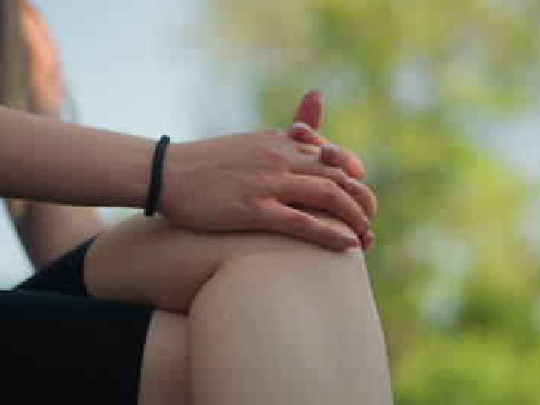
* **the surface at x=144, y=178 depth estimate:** 0.795 m.
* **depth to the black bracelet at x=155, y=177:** 0.794 m.
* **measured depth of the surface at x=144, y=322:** 0.768 m.
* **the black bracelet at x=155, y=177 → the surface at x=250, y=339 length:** 0.162 m.
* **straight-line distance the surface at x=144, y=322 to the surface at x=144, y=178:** 0.106 m.
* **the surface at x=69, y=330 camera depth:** 0.755 m.
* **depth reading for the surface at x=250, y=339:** 0.693 m.
